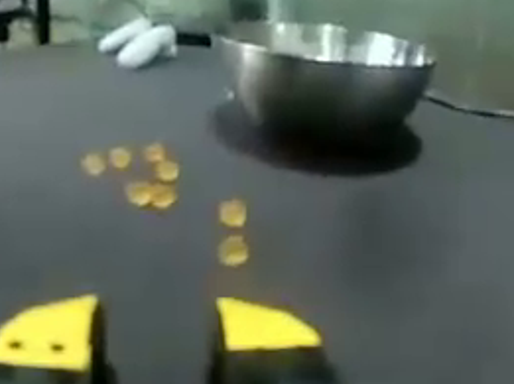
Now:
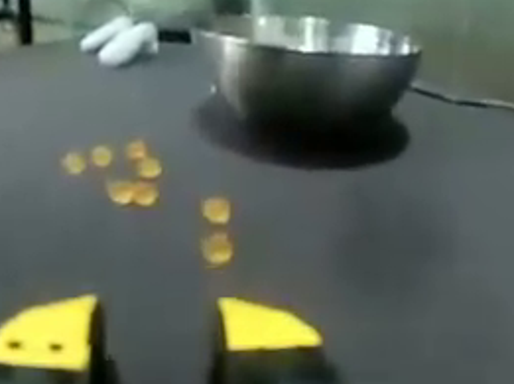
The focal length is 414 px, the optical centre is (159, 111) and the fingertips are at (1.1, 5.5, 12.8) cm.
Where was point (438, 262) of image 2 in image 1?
[444, 269]
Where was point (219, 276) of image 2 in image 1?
[233, 278]
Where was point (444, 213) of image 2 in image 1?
[452, 222]
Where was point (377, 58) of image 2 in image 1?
[391, 69]
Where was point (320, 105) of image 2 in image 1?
[335, 114]
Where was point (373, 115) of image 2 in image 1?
[387, 124]
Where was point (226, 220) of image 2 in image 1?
[242, 224]
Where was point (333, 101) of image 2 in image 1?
[348, 110]
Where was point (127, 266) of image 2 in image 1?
[142, 267]
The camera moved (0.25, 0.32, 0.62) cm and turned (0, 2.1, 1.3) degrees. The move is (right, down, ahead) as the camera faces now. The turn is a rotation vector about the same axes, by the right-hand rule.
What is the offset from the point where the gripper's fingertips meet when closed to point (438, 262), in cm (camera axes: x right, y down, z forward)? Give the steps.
In image 1: (444, 269)
Lens distortion: too large to triangulate
Estimated depth ≈ 17.6 cm
Right of the camera ≈ 15.1 cm
Down from the camera ≈ 8.2 cm
Offset = (right, down, depth) − fingertips = (15.1, 8.2, 17.6) − (1.1, 5.5, 12.8) = (14.0, 2.7, 4.8) cm
Between the fingers? no
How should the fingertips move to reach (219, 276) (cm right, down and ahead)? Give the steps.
In image 1: (233, 278)
Lens distortion: too large to triangulate
Estimated depth ≈ 18.7 cm
Right of the camera ≈ 2.9 cm
Down from the camera ≈ 8.0 cm
Offset = (right, down, depth) − fingertips = (2.9, 8.0, 18.7) − (1.1, 5.5, 12.8) = (1.8, 2.5, 5.9) cm
Between the fingers? no
